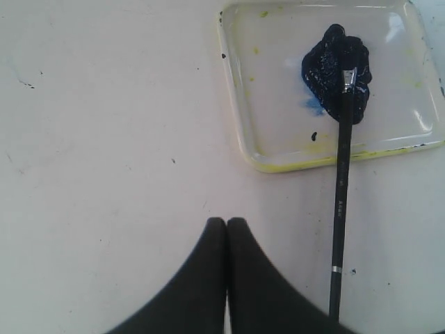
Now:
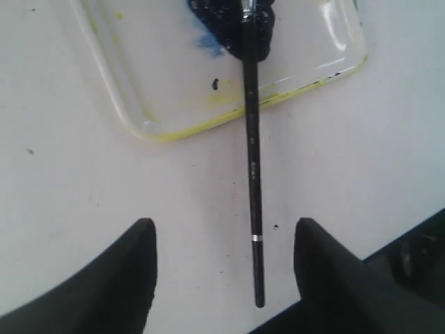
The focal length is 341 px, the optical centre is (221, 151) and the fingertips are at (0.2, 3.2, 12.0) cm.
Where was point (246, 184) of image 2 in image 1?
[331, 222]
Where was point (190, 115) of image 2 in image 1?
[290, 156]
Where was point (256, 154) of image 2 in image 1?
[344, 195]
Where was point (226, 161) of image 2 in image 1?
[315, 200]
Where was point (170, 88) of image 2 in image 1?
[278, 133]
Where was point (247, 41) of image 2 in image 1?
[345, 107]
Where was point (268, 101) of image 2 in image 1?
[358, 156]
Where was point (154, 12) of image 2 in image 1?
[276, 79]
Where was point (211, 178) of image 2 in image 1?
[300, 211]
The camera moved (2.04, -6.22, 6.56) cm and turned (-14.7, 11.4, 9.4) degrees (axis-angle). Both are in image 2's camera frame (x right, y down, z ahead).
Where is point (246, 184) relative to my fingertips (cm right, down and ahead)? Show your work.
Same point in image 1: (331, 222)
Lens distortion: small
With the camera's turn undone = (331, 222) rotated by (14.7, -11.4, -9.4) degrees = (261, 120)
Shift in y = 120 − 184 = -64 px
Pixels from centre = 120 − 151 = -31 px
Depth = (focal length × move down − pixels from centre × move ahead) ÷ shift = (341 × (-6.22) − (-31) × 6.56) ÷ (-64) = (-2121.02 − (-203.36)) ÷ (-64) = -1917.66 ÷ (-64) = 30.0 cm
Right of the camera = (x − centre x) × depth ÷ focal length = (246 − 221) × 30.0 ÷ 341 = 2.2 cm
Down from the camera = (y − centre y) × depth ÷ focal length = (184 − 151) × 30.0 ÷ 341 = 2.9 cm
Offset = (right, down, depth) − fingertips = (2.2, 2.9, 30.0) − (0.2, 3.2, 12.0) = (2.0, -0.3, 18.0) cm
Between the fingers? no
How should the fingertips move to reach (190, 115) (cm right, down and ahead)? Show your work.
Same point in image 1: (290, 156)
Lens distortion: small
With the camera's turn undone = (290, 156) rotated by (14.7, -11.4, -9.4) degrees = (215, 62)
Shift in y = 62 − 115 = -53 px
Pixels from centre = 62 − 151 = -89 px
Depth = (focal length × move down − pixels from centre × move ahead) ÷ shift = (341 × (-6.22) − (-89) × 6.56) ÷ (-53) = (-2121.02 − (-583.84)) ÷ (-53) = -1537.18 ÷ (-53) = 29.0 cm
Right of the camera = (x − centre x) × depth ÷ focal length = (190 − 221) × 29.0 ÷ 341 = -2.6 cm
Down from the camera = (y − centre y) × depth ÷ focal length = (115 − 151) × 29.0 ÷ 341 = -3.1 cm
Offset = (right, down, depth) − fingertips = (-2.6, -3.1, 29.0) − (0.2, 3.2, 12.0) = (-2.8, -6.3, 17.0) cm
Between the fingers? no
